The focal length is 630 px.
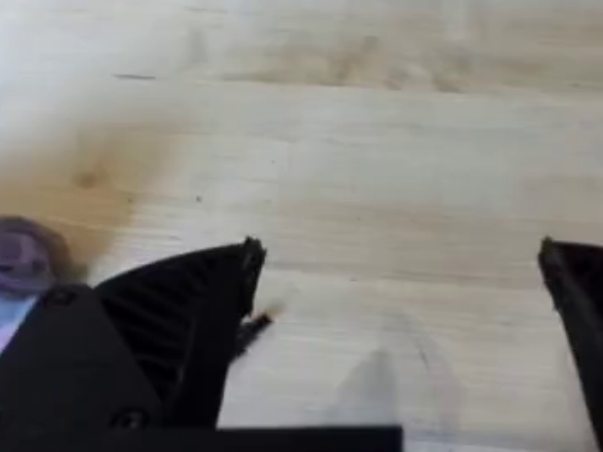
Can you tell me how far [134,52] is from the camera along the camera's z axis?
468 mm

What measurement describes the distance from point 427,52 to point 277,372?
250mm

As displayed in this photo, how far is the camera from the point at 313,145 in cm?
41.9

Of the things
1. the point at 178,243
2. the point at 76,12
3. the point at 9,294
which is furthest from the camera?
the point at 76,12

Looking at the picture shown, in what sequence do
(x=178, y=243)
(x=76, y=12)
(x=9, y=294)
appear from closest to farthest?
(x=9, y=294), (x=178, y=243), (x=76, y=12)

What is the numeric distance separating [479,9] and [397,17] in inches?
2.53

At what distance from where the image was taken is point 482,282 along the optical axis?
373 millimetres

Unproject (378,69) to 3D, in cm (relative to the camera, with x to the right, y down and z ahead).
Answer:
(5.6, -11.4, 44.5)

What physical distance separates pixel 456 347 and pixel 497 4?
0.272 metres

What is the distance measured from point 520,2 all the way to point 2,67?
386 mm

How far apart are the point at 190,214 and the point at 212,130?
2.43 inches

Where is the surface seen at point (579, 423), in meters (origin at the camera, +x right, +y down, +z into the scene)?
(0.153, 0.110, 0.332)

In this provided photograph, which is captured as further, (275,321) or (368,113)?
(368,113)

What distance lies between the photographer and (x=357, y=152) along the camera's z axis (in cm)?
41.5

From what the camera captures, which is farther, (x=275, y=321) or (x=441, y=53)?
(x=441, y=53)

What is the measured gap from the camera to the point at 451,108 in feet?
1.396

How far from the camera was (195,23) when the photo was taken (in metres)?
0.475

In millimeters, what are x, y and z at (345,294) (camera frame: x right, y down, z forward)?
(27, 41, 378)

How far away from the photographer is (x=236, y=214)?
40.7 centimetres

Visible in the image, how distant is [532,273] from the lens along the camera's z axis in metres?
0.370

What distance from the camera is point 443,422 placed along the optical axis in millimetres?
343

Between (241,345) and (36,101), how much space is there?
233mm

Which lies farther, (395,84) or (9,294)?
(395,84)
